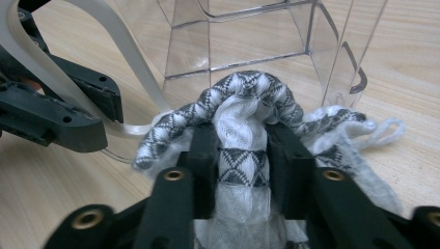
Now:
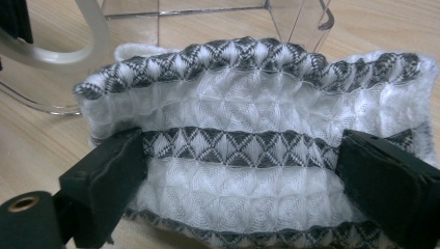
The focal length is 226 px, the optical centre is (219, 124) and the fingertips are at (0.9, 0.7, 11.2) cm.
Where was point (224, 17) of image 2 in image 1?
[266, 67]
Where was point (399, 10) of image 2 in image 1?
out of view
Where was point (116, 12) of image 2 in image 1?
[176, 73]
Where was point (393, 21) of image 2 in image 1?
out of view
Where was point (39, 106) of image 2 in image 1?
[126, 160]
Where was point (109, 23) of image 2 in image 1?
[171, 82]
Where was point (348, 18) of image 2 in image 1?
[395, 55]
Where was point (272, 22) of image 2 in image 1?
[313, 68]
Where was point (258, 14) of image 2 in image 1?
[299, 60]
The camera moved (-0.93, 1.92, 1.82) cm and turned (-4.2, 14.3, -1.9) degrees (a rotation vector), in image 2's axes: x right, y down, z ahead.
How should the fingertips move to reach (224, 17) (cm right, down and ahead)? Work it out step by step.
Match in image 1: (266, 67)
Lens distortion: small
With the camera's turn undone = (266, 67) rotated by (4.2, -14.3, 1.9) degrees = (211, 51)
Parallax in y = 51 - 17 = 34 px
Pixels from centre = 51 - 124 = -73 px
Depth = (focal length · move down - pixels from centre · move ahead) / parallax = (226 · 1.92 - (-73) · 1.82) / 34 = (433.92 - (-132.86)) / 34 = 566.78 / 34 = 16.7 cm
Right of the camera = (x - centre x) · depth / focal length = (224 - 219) · 16.7 / 226 = 0.4 cm
Down from the camera = (y - centre y) · depth / focal length = (17 - 124) · 16.7 / 226 = -7.9 cm
From the fingertips = (right, down, depth) - fingertips = (0.4, -7.9, 16.7) - (0.9, 0.7, 11.2) = (-0.5, -8.6, 5.5) cm
Between the fingers? no
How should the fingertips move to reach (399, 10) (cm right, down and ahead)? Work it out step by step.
Match in image 1: out of view, so can't triangulate
Depth by eye ≈ 16.5 cm
Right of the camera = (x - centre x) · depth / focal length = (399 - 219) · 16.5 / 226 = 13.1 cm
Down from the camera = (y - centre y) · depth / focal length = (10 - 124) · 16.5 / 226 = -8.3 cm
From the fingertips = (right, down, depth) - fingertips = (13.1, -8.3, 16.5) - (0.9, 0.7, 11.2) = (12.2, -9.0, 5.3) cm
Between the fingers? no
